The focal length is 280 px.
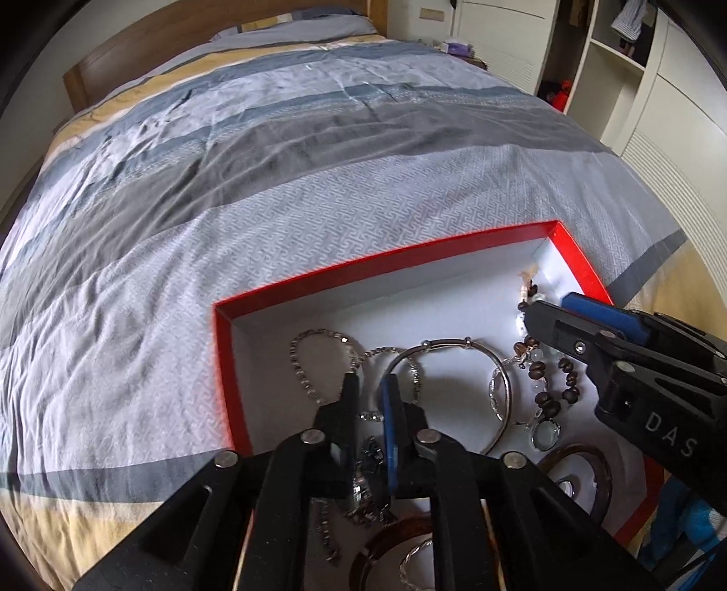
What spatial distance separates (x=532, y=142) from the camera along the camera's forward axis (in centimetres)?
26.9

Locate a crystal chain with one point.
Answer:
[365, 493]

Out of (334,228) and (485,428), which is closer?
(485,428)

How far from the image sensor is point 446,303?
15.4 cm

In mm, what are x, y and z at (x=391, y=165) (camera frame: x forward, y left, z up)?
(215, -19, 123)

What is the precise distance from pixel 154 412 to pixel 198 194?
19.1cm

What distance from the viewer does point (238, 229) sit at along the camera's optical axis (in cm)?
18.5

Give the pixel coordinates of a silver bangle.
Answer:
(454,344)

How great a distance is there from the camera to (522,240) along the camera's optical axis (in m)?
0.148

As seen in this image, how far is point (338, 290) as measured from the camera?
13.5 centimetres

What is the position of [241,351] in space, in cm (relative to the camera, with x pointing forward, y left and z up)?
(12.8, 6.4, -2.1)

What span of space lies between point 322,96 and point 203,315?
37.3 cm

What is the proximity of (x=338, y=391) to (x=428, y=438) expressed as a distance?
6.7 centimetres

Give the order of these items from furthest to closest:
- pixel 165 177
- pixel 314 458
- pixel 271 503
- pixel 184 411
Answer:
pixel 165 177
pixel 184 411
pixel 314 458
pixel 271 503

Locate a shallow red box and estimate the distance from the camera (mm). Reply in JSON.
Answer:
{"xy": [226, 363], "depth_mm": 108}

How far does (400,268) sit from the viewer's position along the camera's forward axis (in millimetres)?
137

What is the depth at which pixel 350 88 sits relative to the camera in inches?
13.60

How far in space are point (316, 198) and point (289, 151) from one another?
0.089m

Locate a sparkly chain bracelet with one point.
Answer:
(300, 373)

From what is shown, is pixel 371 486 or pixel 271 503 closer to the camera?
pixel 271 503

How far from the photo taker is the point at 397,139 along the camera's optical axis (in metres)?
0.241
